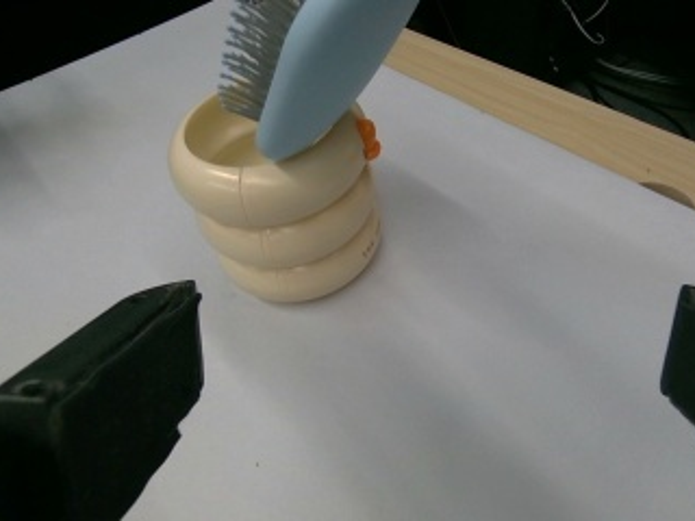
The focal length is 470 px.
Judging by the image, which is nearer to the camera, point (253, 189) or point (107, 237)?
point (253, 189)

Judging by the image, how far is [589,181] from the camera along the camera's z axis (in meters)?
0.311

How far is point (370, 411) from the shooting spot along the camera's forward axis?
0.780 feet

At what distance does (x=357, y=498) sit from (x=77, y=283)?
235mm

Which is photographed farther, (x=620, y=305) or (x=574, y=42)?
(x=574, y=42)

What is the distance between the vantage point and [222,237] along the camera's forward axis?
0.816 feet

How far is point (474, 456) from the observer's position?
0.705ft

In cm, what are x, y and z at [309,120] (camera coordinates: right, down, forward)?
(-1.4, -5.3, 17.9)

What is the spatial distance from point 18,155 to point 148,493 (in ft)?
1.152

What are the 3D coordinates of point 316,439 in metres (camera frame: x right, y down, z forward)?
(-0.015, 0.088, 0.234)

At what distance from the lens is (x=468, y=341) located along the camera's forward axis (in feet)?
0.829

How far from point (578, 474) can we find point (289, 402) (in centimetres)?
14.2

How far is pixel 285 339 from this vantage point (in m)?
0.272

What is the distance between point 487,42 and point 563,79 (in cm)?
32.0

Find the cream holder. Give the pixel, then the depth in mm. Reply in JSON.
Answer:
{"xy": [287, 218], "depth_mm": 228}

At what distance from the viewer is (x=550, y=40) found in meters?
1.329

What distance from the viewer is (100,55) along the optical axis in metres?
0.548
